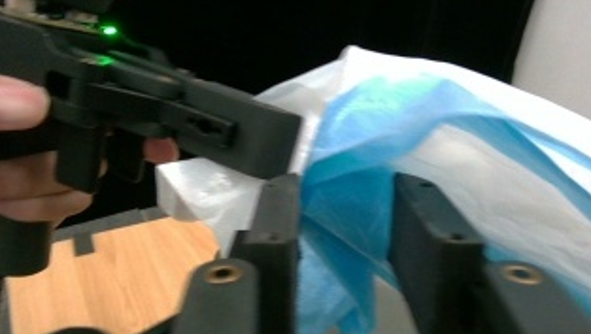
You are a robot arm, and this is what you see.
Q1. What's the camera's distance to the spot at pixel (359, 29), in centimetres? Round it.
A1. 146 cm.

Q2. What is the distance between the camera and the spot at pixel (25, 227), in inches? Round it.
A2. 7 in.

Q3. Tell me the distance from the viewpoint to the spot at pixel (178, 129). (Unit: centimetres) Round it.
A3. 14 cm.

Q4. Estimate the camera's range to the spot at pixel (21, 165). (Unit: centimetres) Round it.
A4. 16 cm.

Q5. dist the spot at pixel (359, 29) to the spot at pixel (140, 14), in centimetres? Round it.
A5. 74 cm.

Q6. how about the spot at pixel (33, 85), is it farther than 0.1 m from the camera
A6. Yes.

